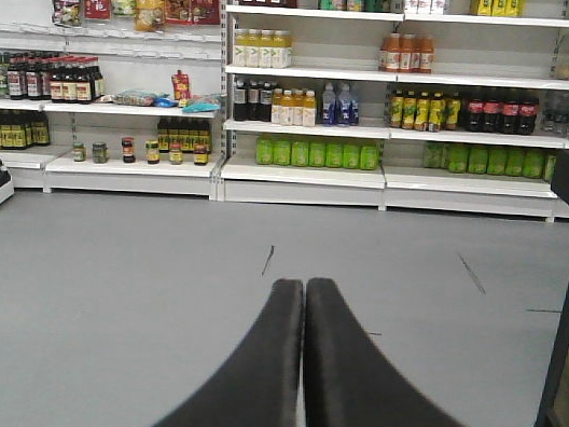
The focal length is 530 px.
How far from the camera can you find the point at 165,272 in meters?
2.15

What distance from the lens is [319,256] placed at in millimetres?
2328

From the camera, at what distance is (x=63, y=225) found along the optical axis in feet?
8.33

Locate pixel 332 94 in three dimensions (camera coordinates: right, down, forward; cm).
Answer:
(25.2, -63.6, 281.1)

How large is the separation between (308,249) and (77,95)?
1.53 meters

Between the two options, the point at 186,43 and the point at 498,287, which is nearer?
the point at 498,287

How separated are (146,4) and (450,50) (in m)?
1.69

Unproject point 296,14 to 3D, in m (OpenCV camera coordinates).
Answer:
(0.058, -0.985, 2.599)

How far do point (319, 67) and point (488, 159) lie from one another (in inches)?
42.56

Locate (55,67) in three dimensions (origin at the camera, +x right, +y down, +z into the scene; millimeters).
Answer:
(-1211, -776, 2853)

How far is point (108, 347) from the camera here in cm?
168.3

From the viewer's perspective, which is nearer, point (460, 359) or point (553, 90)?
point (460, 359)

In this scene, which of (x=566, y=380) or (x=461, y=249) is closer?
(x=566, y=380)

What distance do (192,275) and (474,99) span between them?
1762 millimetres

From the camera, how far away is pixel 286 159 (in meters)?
3.00

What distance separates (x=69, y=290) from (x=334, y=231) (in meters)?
1.19

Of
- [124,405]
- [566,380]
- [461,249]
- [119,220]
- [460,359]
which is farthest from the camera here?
[119,220]

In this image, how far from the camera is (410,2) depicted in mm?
2604

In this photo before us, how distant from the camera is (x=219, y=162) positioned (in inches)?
120.42

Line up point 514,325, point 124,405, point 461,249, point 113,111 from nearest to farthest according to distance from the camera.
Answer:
point 124,405, point 514,325, point 461,249, point 113,111

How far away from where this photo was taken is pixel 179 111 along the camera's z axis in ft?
9.19

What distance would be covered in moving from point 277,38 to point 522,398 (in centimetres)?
197.1

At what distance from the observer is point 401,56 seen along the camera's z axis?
2.74m
